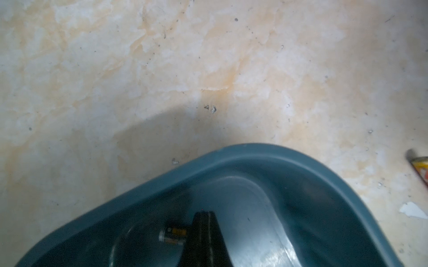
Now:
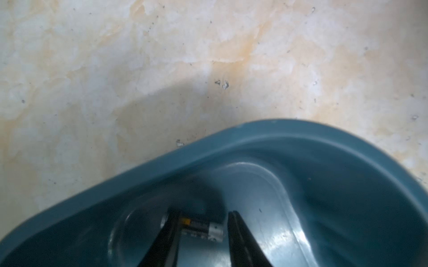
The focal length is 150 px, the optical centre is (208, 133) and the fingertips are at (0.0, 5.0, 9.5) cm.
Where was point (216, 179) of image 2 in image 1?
[207, 192]
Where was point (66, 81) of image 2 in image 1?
[72, 110]
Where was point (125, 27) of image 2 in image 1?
[125, 63]
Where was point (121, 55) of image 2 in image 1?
[122, 85]
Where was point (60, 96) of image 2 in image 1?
[65, 123]
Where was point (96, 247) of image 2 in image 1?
[98, 261]
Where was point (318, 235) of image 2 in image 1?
[299, 238]
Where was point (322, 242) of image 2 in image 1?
[303, 245]
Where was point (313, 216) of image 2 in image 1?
[293, 221]
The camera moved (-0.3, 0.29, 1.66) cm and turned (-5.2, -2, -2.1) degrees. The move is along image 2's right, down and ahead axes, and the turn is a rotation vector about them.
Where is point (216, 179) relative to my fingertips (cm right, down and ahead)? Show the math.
In image 1: (207, 192)
Lens distortion: small
With the camera's turn undone = (207, 192) rotated by (5.2, 2, 2.1) degrees = (210, 177)
Disparity in x = 210 − 216 = -6 px, too small to triangulate
Estimated depth ≈ 10.7 cm
Right of the camera ≈ 0.5 cm
Down from the camera ≈ 3.0 cm
Offset = (right, down, depth) − fingertips = (0.5, 3.0, 10.7) − (0.0, 5.0, 9.5) = (0.5, -2.0, 1.2) cm
Between the fingers? no
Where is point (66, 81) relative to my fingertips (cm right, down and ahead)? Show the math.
In image 1: (72, 110)
Lens distortion: small
With the camera's turn undone = (72, 110) rotated by (5.2, 2, 2.1) degrees = (80, 92)
Disparity in x = 80 − 66 = 14 px
Pixels from centre = 80 − 208 = -128 px
Depth = (focal length × move right − pixels from centre × move ahead) ÷ disparity = (150 × (-0.3) − (-128) × 1.66) ÷ 14 = (-45 − (-212.48)) ÷ 14 = 167.48 ÷ 14 = 12.0 cm
Right of the camera ≈ -11.4 cm
Down from the camera ≈ -3.9 cm
Offset = (right, down, depth) − fingertips = (-11.4, -3.9, 12.0) − (0.0, 5.0, 9.5) = (-11.4, -8.9, 2.5) cm
Between the fingers? no
